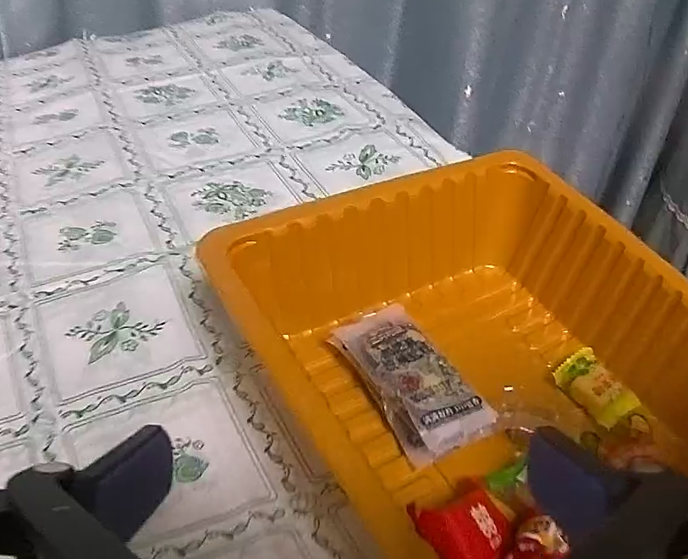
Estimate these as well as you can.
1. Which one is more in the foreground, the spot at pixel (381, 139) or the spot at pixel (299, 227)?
the spot at pixel (299, 227)
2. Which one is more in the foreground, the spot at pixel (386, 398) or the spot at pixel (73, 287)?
the spot at pixel (386, 398)
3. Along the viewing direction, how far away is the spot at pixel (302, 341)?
approx. 33.5 cm
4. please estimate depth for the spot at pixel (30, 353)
approx. 31.0 cm
